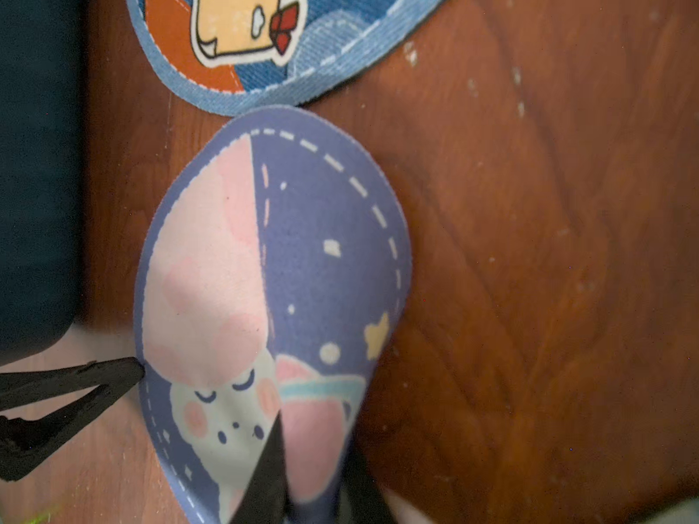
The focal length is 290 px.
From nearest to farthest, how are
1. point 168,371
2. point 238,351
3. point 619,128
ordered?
point 619,128 < point 238,351 < point 168,371

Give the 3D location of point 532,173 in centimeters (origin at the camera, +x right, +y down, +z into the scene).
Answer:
(3.9, -1.8, 6.9)

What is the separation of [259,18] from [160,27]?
56mm

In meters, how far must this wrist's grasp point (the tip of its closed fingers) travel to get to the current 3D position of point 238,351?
0.04

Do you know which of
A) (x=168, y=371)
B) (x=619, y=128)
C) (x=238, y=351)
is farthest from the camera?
(x=168, y=371)

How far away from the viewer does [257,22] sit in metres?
0.09

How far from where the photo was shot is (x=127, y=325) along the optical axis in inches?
5.86

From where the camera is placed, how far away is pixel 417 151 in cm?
7.8

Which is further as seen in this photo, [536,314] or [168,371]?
[168,371]

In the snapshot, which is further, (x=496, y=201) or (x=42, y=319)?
(x=42, y=319)

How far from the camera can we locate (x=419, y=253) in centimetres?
8.0

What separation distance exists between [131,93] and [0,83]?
0.05m

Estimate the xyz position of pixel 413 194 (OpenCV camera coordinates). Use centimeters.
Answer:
(1.6, -1.7, 7.9)

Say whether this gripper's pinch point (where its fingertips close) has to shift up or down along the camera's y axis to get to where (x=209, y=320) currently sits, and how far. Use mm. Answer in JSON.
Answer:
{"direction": "up", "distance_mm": 28}

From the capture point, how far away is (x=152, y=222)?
0.12m

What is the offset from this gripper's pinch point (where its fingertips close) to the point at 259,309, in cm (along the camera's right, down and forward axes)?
(-1.9, -3.5, 0.0)

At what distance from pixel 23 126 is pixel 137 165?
0.06 m

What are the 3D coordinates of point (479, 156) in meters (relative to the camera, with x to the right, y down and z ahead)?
(0.030, -0.023, 0.072)

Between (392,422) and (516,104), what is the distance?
8.2 cm

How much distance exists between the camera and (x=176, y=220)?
0.11 meters

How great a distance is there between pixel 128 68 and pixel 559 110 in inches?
6.70

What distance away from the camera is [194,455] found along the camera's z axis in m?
0.12

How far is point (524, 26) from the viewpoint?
6.6 centimetres

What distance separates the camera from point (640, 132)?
0.202 feet

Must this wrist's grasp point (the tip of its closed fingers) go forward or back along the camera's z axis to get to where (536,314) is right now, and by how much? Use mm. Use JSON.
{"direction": "back", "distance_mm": 24}

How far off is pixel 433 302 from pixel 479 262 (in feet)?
0.05

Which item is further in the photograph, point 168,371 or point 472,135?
point 168,371
